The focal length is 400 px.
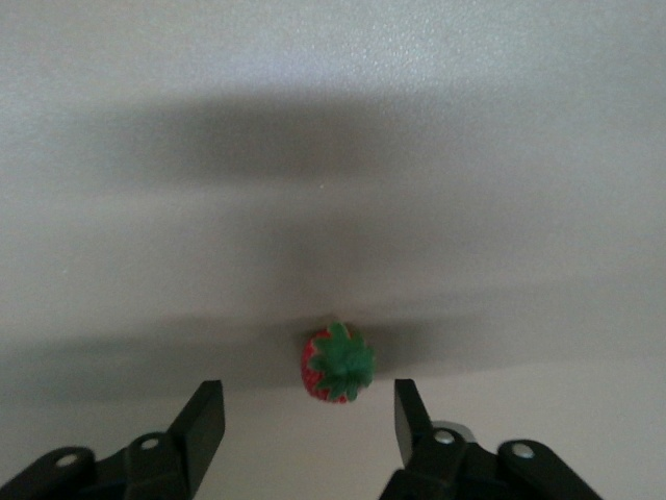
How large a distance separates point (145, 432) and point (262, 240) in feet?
0.415

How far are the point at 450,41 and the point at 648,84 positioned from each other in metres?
0.073

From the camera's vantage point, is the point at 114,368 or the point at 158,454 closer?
the point at 158,454

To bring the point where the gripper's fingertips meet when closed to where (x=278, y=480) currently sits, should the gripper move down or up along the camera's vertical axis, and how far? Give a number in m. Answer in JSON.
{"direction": "down", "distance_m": 0.064}

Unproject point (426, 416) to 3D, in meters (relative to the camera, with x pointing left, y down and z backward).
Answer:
(-0.029, 0.052, -0.127)

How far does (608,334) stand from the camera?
0.181 m

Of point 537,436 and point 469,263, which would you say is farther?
point 537,436

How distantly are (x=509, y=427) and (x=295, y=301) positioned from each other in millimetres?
128

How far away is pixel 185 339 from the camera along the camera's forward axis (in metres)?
0.185

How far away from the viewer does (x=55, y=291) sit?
0.582 ft

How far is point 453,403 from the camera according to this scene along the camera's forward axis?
0.197 meters

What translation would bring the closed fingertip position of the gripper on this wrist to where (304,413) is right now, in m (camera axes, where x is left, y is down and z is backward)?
(0.005, 0.020, -0.035)

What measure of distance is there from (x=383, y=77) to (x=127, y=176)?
10.6 cm

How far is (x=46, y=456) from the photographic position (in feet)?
0.336

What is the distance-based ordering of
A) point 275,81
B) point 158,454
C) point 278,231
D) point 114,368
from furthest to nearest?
point 114,368
point 278,231
point 275,81
point 158,454

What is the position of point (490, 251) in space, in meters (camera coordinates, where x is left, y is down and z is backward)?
(-0.065, 0.000, -0.167)

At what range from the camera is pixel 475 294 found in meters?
0.175

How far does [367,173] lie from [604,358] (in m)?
0.141

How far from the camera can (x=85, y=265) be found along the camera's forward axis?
173 mm

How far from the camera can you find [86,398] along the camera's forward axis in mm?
198

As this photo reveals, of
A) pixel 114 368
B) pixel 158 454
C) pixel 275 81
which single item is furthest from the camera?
pixel 114 368

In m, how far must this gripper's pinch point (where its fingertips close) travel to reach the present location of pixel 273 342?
0.034

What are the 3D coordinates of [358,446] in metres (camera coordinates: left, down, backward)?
(-0.012, 0.100, -0.207)

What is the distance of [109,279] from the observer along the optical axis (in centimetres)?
17.5

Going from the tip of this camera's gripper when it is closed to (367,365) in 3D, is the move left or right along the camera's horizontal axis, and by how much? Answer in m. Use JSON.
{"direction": "right", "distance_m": 0.025}

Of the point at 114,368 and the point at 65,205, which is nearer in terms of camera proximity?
the point at 65,205

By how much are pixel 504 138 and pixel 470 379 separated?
111mm
